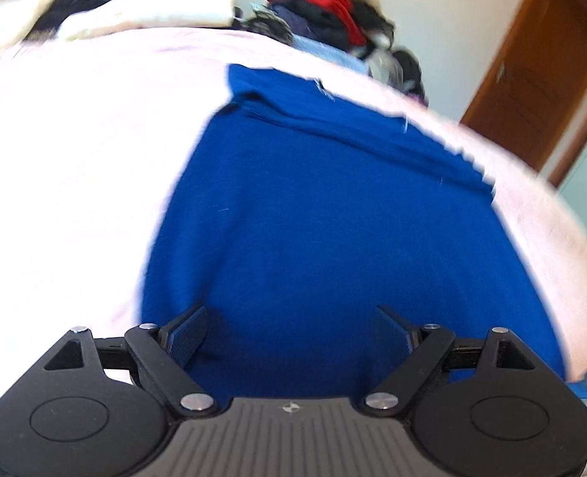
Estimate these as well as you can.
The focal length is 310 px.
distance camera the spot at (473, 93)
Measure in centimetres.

Approximately 203.7 cm.

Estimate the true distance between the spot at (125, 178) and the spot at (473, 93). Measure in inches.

Approximately 105.3 in.

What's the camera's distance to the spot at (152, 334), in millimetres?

Estimated at 101 mm.

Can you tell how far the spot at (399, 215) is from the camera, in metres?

Approximately 0.274 m.

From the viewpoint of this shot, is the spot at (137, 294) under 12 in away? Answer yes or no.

Yes.

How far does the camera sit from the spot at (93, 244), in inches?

Approximately 6.0 in.

